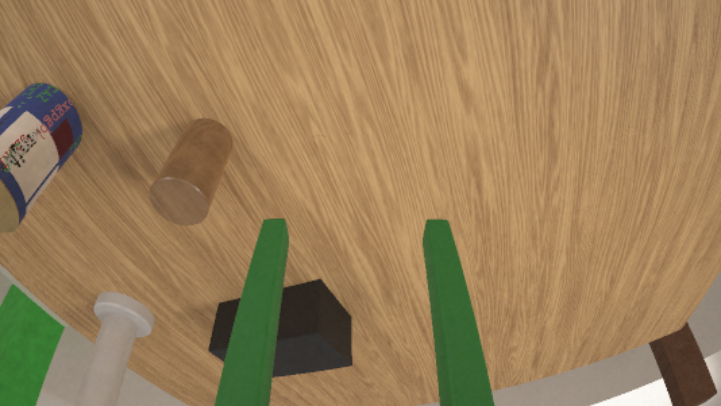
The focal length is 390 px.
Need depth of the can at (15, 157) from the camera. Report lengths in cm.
The can at (15, 157) sits about 18.7 cm away.
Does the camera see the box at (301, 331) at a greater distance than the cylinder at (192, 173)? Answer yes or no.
Yes
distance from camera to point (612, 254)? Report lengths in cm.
I'd say 40.4 cm.
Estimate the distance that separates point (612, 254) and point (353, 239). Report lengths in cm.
About 32.0 cm apart.
